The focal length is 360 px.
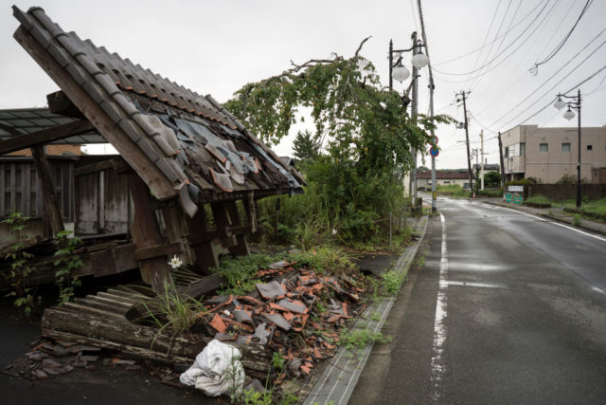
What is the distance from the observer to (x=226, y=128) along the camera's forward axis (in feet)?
21.6

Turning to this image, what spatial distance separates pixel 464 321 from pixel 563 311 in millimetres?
1772

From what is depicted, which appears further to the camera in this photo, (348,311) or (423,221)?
(423,221)

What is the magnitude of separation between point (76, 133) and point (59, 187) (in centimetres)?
237

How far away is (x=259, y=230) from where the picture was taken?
290 inches

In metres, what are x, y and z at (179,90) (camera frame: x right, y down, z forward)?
(-2.13, -1.93, 6.25)

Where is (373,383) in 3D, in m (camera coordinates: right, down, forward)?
(0.72, 1.84, 3.70)

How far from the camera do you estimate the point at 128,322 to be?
3.85m

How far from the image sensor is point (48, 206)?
513 centimetres

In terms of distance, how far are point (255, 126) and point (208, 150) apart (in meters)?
6.75

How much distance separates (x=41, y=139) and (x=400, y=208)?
10.1 meters

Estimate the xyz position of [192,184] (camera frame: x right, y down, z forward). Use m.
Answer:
(-1.20, -0.20, 3.94)

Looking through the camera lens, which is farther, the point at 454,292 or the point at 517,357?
the point at 454,292

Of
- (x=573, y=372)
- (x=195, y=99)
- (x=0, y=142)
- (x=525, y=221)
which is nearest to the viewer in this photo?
(x=573, y=372)

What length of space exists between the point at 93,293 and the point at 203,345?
352cm

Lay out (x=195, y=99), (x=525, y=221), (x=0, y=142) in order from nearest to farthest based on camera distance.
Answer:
1. (x=0, y=142)
2. (x=195, y=99)
3. (x=525, y=221)

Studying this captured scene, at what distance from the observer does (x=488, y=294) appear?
6.76m

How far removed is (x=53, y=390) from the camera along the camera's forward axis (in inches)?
128

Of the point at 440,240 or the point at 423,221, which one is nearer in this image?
the point at 440,240

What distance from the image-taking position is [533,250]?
10977mm

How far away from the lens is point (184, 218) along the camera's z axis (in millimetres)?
6273

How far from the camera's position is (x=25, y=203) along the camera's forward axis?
678 cm

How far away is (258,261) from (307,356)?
9.12 ft
